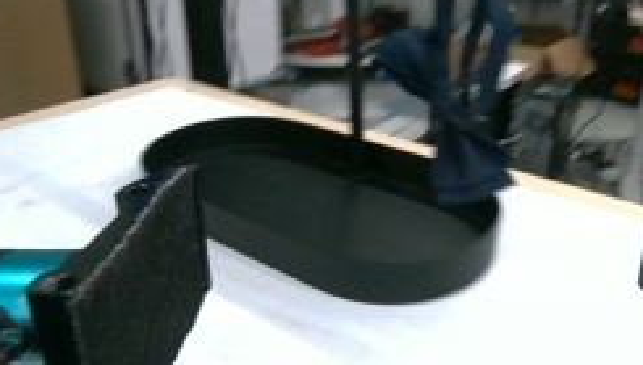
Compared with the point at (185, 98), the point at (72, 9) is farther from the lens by 155.7 cm.
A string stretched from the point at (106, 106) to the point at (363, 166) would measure 34.6 cm.
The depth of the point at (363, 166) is 48.5 cm.
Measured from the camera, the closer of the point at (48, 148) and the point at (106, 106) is the point at (48, 148).
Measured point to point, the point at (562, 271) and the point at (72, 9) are 231.6 cm apart.
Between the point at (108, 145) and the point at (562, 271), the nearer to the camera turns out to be the point at (562, 271).
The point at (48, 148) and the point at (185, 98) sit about 18.1 cm from each other.
